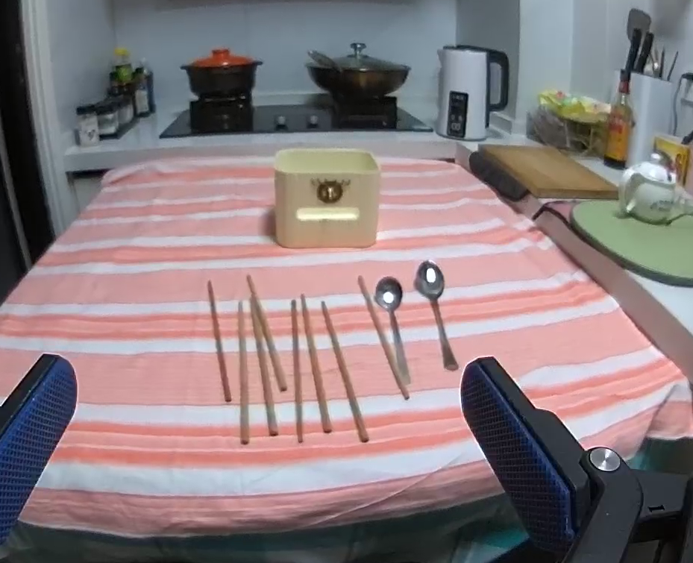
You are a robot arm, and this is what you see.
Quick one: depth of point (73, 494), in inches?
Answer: Estimated at 12.4 in.
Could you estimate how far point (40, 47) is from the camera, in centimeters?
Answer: I'd estimate 80.3 cm.
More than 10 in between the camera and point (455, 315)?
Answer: Yep
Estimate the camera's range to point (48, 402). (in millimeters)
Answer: 88 mm, roughly.
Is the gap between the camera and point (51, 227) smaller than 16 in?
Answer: Nope
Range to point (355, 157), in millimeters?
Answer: That's 779 mm.
